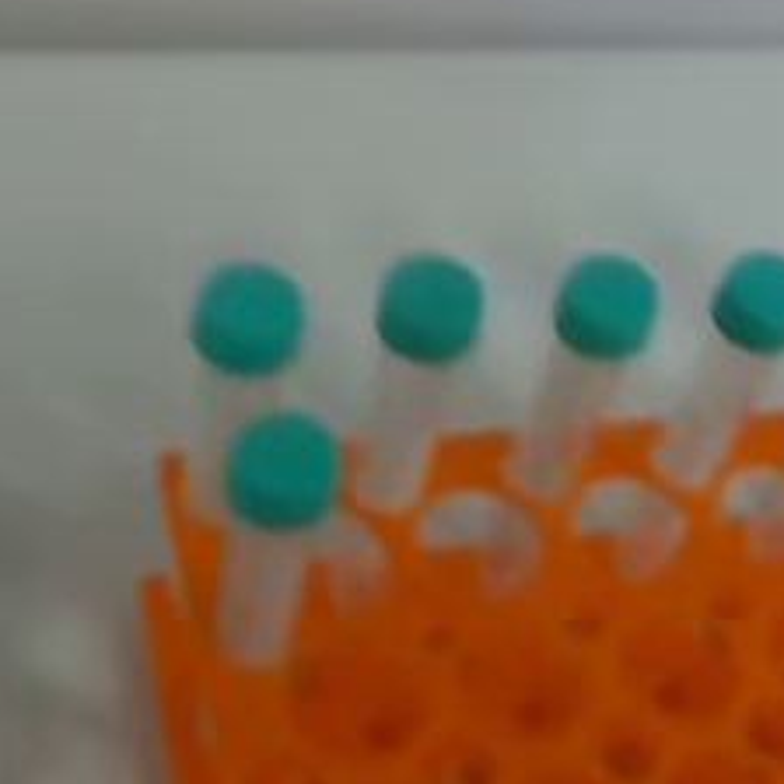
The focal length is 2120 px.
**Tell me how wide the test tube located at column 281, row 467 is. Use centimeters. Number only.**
1.6

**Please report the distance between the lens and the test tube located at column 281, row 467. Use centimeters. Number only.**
38.9

